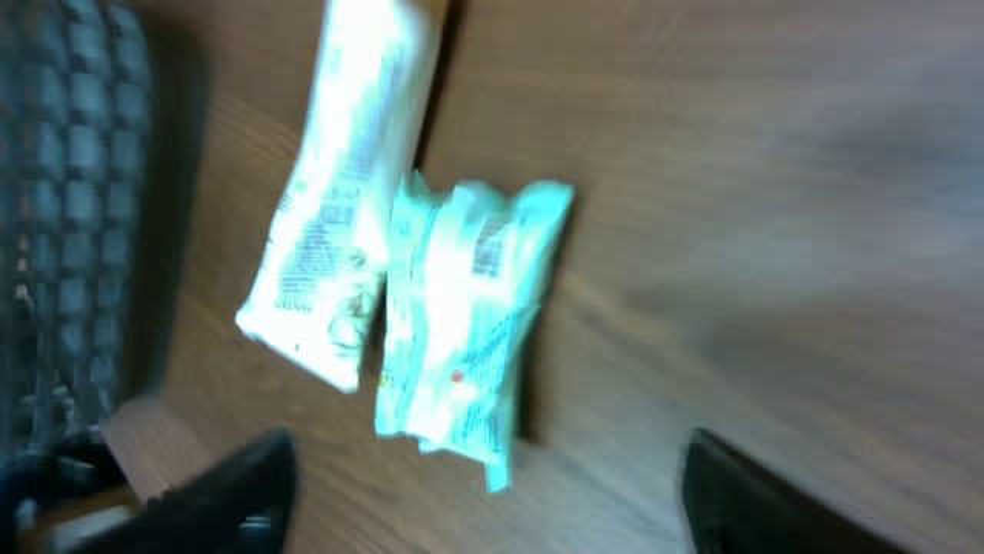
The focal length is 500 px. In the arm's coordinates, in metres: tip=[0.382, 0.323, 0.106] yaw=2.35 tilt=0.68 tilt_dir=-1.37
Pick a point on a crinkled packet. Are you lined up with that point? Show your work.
Crinkled packet: at (472, 239)
Going straight down, the gripper lands at: (656, 349)
Error right in the picture ≈ -0.064 m
Error up in the picture ≈ 0.041 m
Picture right, in the arm's axes = (cos(yaw), sin(yaw)) = (cos(2.35), sin(2.35)) = (-0.703, 0.711)
Picture up, in the arm's axes = (-sin(yaw), cos(yaw)) = (-0.711, -0.703)
Move = error right * picture right + error up * picture up = -0.064 * (-0.703, 0.711) + 0.041 * (-0.711, -0.703) = (0.016, -0.074) m
New position = tip + move = (0.382, 0.323) + (0.016, -0.074) = (0.398, 0.249) m
Distance to move = sqrt(0.016^2 + (-0.074)^2) = 0.076 m
Lined up (within 0.02 m)? 0.076 >= 0.02, so no
